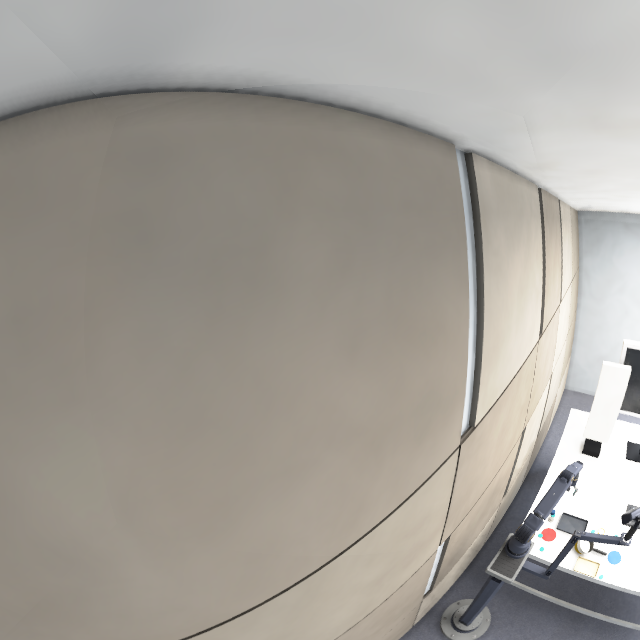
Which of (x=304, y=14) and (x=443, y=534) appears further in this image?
(x=443, y=534)

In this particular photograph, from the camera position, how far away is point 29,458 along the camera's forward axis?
0.165 m

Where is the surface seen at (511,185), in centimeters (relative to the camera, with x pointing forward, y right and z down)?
(75.4, 60.8, -42.7)

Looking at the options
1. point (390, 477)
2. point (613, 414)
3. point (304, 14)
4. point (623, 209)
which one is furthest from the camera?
point (623, 209)

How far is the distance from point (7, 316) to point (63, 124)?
6.72 inches

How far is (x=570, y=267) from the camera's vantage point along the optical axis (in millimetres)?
2067

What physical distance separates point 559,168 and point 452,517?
1.241m

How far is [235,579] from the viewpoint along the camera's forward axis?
0.323 m

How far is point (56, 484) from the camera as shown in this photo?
182 mm

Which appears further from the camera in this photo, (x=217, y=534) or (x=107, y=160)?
(x=217, y=534)

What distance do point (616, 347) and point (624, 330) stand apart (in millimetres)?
270

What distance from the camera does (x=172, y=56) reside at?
0.514 feet

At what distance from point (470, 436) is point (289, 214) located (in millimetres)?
789

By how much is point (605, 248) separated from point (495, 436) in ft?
12.050

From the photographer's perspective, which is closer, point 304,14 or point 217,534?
point 304,14

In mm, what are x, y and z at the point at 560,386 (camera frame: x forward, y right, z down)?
(2737, 2885, 798)

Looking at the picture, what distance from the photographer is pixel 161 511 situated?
10.02 inches

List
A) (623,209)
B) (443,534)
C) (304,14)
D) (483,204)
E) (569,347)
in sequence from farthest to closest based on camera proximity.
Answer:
(569,347) > (623,209) > (443,534) > (483,204) > (304,14)

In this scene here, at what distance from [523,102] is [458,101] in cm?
10.0

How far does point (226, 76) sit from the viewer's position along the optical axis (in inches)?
8.42

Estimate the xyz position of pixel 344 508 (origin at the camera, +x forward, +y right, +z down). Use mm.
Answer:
(443, 42, 322)

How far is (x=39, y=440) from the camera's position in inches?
6.84

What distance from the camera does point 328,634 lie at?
21.04 inches
